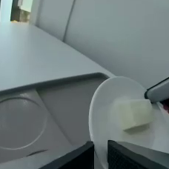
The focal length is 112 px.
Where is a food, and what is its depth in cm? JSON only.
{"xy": [132, 115], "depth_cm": 12.7}
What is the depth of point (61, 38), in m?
0.634
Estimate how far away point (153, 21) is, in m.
0.390
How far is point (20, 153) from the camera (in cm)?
11.7
